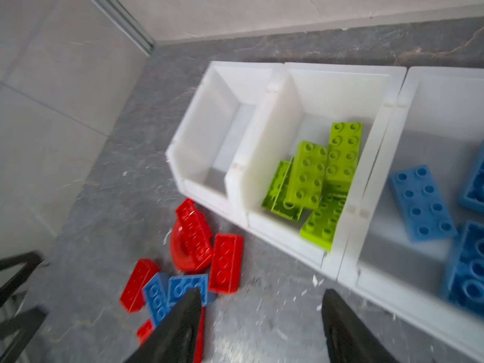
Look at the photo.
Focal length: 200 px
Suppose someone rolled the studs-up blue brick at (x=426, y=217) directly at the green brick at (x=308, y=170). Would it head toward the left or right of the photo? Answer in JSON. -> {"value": "left"}
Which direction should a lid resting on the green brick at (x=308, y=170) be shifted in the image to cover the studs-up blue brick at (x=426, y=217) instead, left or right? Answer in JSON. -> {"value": "right"}
